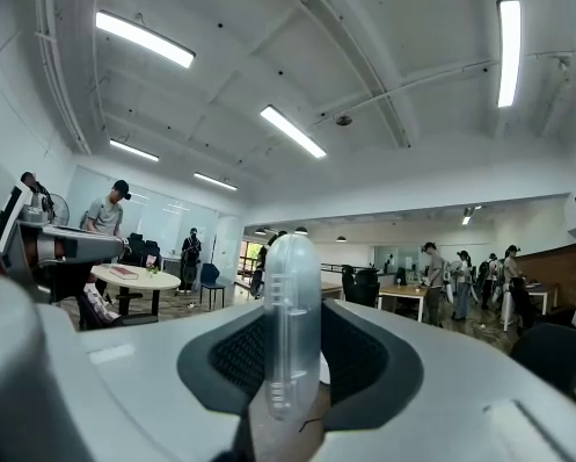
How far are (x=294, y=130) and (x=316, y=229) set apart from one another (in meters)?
5.08

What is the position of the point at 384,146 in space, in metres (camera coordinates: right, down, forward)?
(1.898, -1.665, 2.927)

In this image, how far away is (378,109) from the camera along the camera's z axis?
2.00 meters

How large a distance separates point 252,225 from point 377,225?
425.5 centimetres

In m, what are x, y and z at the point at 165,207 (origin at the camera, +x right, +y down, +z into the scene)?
(-3.506, -0.620, 4.465)

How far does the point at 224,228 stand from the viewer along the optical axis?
5646mm

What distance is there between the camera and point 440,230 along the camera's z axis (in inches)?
172.57

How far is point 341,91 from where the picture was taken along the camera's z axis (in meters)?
2.04

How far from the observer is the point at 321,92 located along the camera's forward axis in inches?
84.33

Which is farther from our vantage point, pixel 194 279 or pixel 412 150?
pixel 194 279

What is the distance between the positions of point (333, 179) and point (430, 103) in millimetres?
2416

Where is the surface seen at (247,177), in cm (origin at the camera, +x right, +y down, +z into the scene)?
(-133.3, -172.9, 546.0)

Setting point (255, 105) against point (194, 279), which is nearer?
point (255, 105)

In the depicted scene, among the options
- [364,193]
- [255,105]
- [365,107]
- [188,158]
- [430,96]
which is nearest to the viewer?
[430,96]

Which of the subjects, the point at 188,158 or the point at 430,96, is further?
the point at 188,158

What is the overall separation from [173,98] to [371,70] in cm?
340.2

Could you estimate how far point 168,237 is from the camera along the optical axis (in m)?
4.51

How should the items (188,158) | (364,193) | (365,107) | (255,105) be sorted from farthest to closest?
1. (188,158)
2. (364,193)
3. (255,105)
4. (365,107)

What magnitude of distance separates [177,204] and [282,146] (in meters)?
3.42

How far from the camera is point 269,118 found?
1.91 m

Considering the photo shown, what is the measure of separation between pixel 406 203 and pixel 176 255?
5111mm

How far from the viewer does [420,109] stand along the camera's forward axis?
1849 mm

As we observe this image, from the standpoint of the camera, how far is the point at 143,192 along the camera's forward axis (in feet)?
13.39
